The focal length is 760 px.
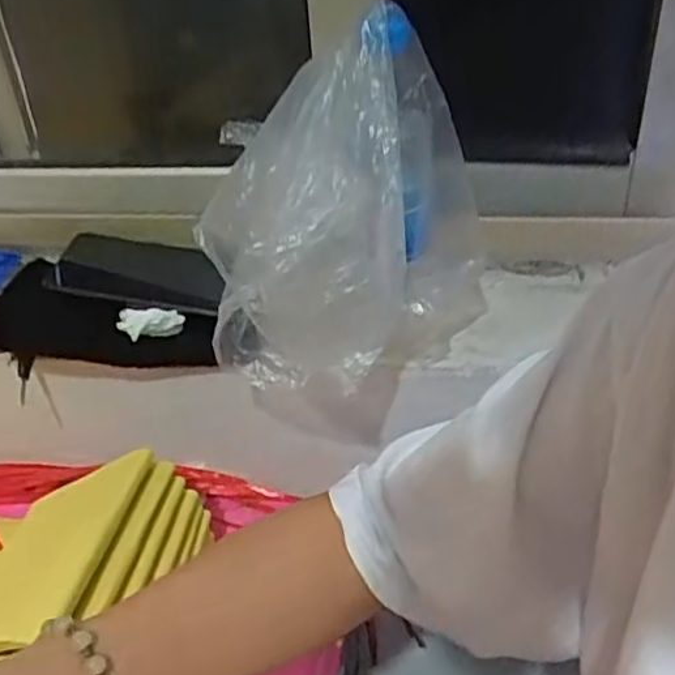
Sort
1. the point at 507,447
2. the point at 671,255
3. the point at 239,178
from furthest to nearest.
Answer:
the point at 239,178, the point at 507,447, the point at 671,255

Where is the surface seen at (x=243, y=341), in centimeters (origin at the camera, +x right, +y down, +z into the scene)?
(-6.2, 0.3, 50.3)

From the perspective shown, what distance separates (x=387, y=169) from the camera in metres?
0.44

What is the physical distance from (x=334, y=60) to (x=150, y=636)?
1.068 ft

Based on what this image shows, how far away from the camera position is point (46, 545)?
544mm

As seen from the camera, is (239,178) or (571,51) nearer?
(239,178)

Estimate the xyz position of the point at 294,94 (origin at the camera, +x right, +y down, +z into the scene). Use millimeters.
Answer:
(-25, -143, 449)

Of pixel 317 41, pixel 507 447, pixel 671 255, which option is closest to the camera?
pixel 671 255

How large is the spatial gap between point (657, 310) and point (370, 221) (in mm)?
204

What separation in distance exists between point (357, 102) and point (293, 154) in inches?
1.91

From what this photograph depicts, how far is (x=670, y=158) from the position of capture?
0.58 m

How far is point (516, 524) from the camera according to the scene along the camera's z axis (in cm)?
34.0

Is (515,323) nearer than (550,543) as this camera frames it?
No

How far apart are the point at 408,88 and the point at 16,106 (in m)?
0.47

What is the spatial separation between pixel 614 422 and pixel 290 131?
252 mm

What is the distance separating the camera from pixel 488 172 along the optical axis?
1.753ft

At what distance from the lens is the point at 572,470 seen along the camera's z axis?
0.32 meters

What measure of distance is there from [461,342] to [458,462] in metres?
0.23

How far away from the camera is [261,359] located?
1.631 feet

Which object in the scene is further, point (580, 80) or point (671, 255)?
point (580, 80)

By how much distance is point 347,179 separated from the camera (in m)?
0.44

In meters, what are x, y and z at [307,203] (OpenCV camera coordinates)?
(-0.017, -0.077, 0.439)

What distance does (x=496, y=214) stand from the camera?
0.55m
